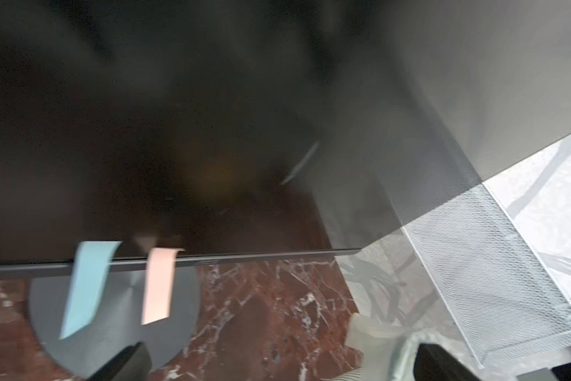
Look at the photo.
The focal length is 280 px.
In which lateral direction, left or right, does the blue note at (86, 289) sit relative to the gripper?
Confirmed: left.
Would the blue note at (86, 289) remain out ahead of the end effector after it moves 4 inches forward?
No
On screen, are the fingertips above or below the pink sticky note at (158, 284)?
In the frame, the fingertips are below the pink sticky note at (158, 284).
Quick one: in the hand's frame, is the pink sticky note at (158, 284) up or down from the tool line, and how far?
The gripper should go 6.7 centimeters down.
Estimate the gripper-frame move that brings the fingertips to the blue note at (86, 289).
Go 12.6 centimeters left, 4.2 centimeters down and 7.5 centimeters forward.
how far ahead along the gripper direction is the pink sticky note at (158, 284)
Around 10.6 centimeters forward.
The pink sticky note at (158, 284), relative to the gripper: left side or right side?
Left, that's it.
